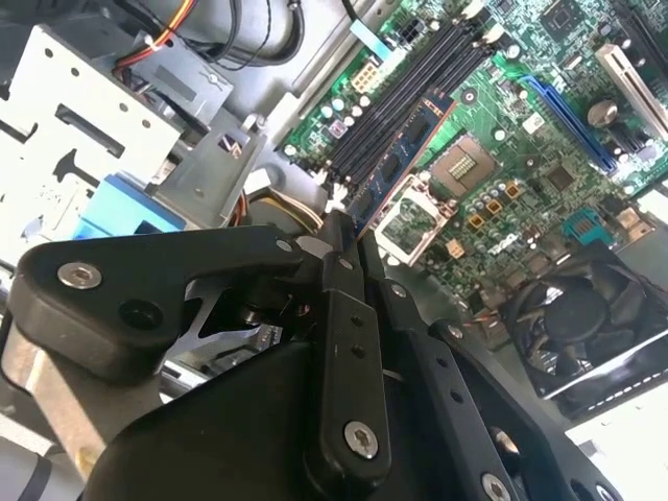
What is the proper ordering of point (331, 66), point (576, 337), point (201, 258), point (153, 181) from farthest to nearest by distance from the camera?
1. point (331, 66)
2. point (576, 337)
3. point (153, 181)
4. point (201, 258)

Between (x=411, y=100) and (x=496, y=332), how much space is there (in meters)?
0.204

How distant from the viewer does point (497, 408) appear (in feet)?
0.309

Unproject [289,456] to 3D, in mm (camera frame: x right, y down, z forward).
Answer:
(-7, 32, 63)

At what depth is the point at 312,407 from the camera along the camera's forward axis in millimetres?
69

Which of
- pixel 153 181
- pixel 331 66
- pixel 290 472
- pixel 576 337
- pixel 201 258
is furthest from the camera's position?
pixel 331 66

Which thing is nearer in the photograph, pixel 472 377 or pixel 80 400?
pixel 80 400

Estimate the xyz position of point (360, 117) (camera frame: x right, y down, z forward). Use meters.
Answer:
(0.020, -0.097, 0.302)

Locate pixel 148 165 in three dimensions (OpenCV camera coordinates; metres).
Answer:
(-0.080, -0.037, 0.178)

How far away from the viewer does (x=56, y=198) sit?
189 mm

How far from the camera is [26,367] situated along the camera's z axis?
68 millimetres

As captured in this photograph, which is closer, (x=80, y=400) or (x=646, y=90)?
(x=80, y=400)

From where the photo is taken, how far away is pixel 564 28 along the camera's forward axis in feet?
0.895

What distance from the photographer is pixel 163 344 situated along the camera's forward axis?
2.65 inches

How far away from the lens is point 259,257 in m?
0.099

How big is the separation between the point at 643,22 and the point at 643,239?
0.494 ft

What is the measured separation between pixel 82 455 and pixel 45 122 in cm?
16.0

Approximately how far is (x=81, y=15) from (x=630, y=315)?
1.201ft

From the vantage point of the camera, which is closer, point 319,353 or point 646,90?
point 319,353

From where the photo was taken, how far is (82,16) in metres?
0.227

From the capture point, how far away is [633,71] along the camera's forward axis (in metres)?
0.273

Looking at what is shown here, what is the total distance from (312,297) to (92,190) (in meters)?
0.139

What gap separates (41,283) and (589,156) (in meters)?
0.362
